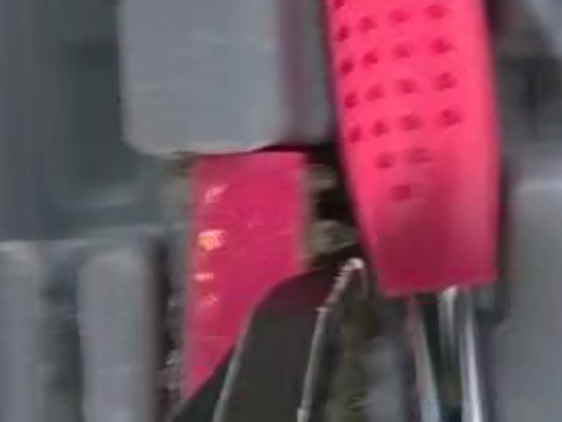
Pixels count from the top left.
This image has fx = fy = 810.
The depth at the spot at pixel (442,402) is 4 inches.
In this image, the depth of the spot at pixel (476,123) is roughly 4 inches.
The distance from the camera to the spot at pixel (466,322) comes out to 4 inches.
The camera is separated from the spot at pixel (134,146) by 5 inches.
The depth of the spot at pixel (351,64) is 5 inches.
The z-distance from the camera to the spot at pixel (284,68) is 5 inches.
